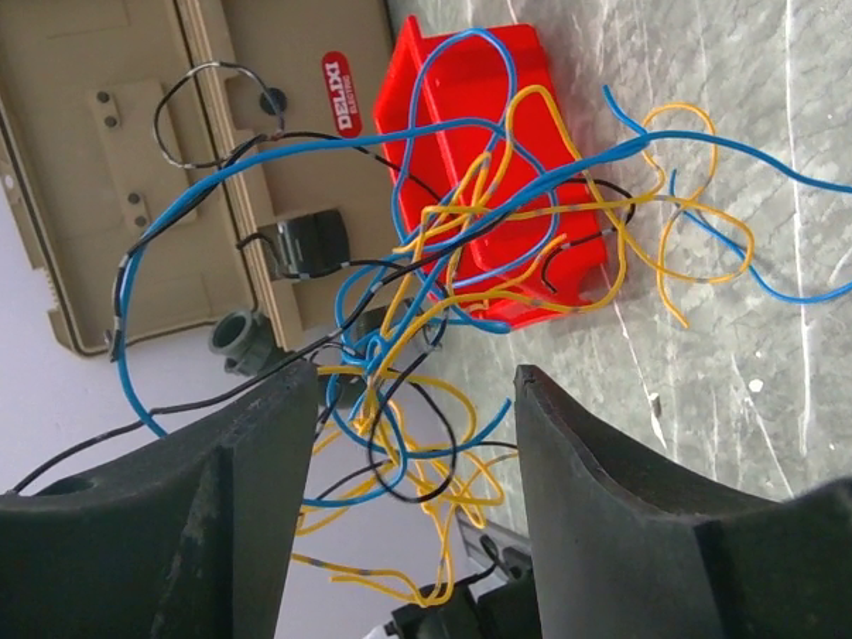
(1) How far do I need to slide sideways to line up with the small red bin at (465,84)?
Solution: Around 20 millimeters to the right.
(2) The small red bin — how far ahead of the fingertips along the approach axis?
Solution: The small red bin is 218 millimeters ahead.
